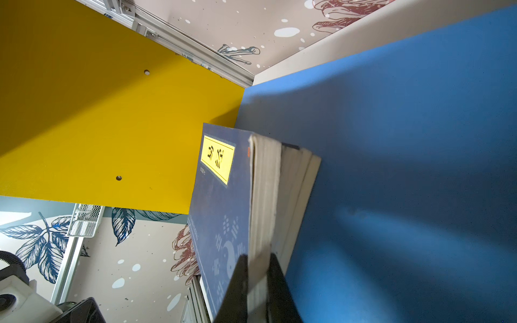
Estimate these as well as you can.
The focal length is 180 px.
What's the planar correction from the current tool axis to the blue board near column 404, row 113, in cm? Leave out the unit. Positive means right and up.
7.5, 6.5
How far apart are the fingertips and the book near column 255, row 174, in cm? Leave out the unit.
4.8
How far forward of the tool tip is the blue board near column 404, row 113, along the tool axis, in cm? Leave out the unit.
2.8
